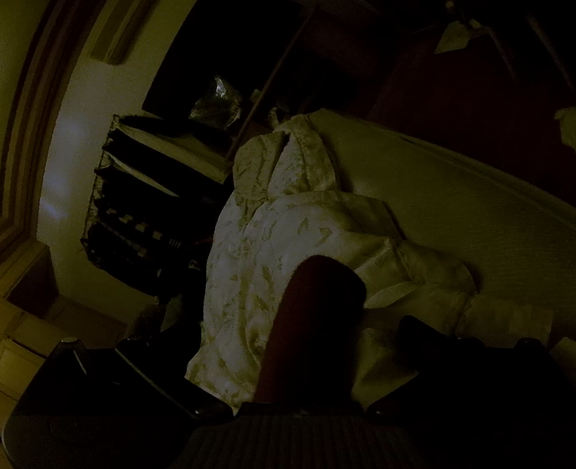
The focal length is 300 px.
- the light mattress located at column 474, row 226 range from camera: 31.1 cm
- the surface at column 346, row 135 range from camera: 70.6 cm
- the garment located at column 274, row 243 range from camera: 46.8 cm
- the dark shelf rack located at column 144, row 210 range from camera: 203.7 cm
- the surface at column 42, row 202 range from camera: 224.8 cm
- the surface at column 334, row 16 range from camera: 164.4 cm
